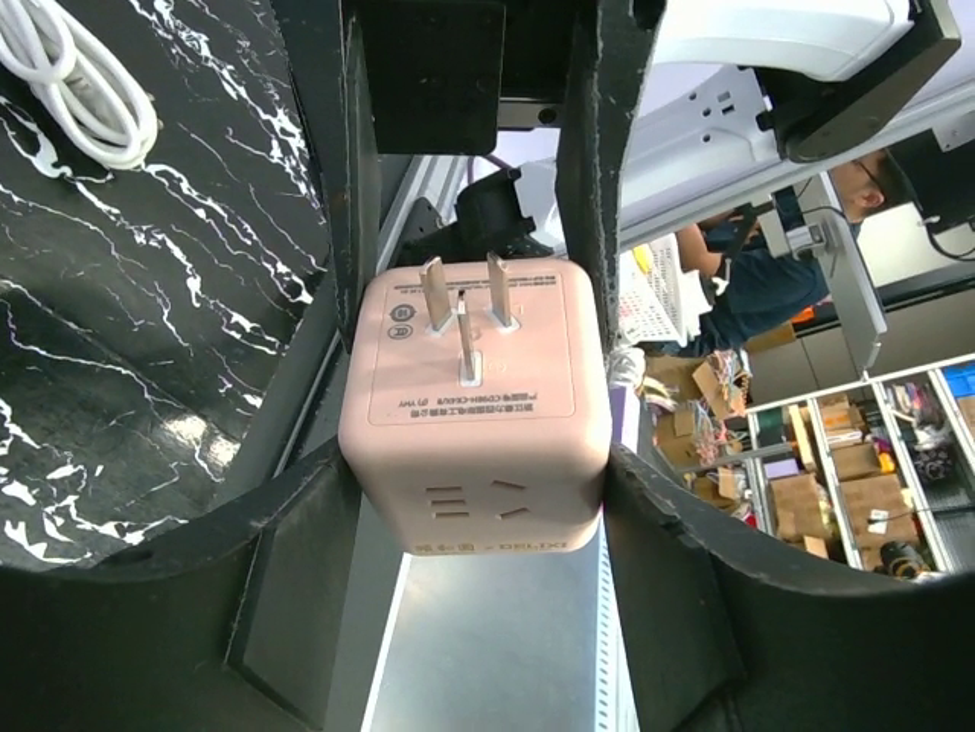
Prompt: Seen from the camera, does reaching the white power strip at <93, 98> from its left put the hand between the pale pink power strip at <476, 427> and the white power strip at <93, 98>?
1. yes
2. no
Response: 2

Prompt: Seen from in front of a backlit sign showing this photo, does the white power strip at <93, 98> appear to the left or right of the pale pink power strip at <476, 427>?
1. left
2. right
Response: 1

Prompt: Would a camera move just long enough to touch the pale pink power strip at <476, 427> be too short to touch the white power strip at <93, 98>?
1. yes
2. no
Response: 1

